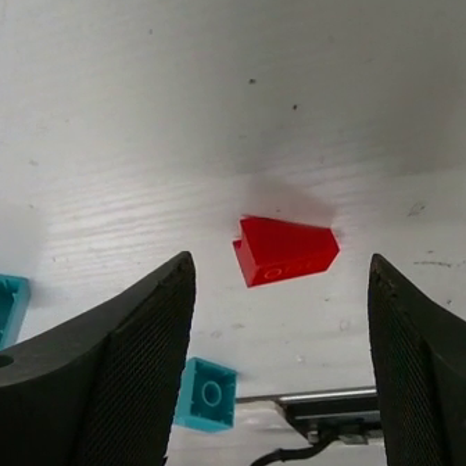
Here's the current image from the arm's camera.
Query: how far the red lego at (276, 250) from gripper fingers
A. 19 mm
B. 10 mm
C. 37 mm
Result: C
